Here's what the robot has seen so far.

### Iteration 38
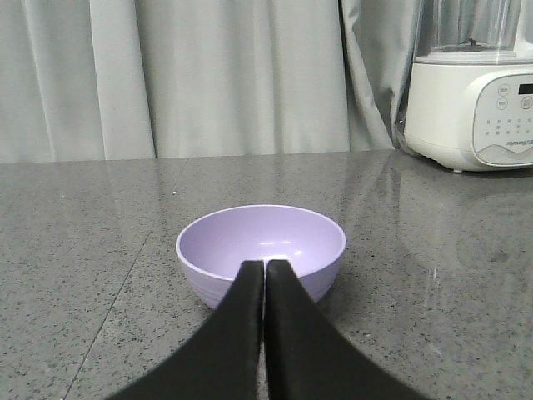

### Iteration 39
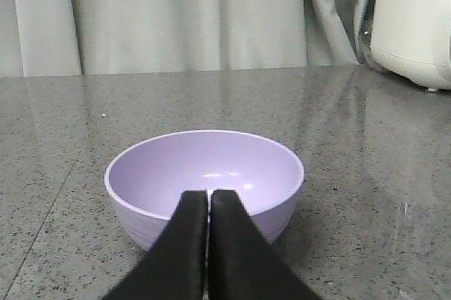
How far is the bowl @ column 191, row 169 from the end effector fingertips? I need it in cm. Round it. around 26 cm

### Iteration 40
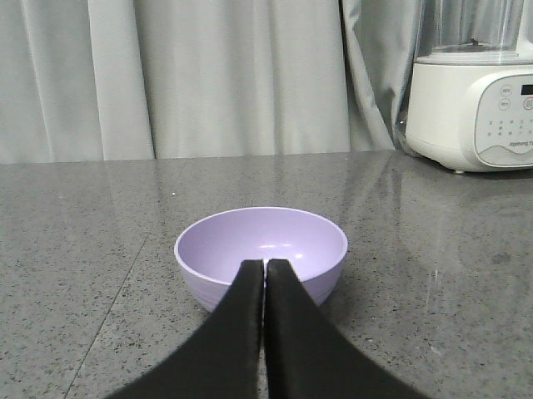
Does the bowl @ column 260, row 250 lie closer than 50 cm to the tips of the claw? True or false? true
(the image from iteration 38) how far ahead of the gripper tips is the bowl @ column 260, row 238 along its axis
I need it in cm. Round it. around 24 cm
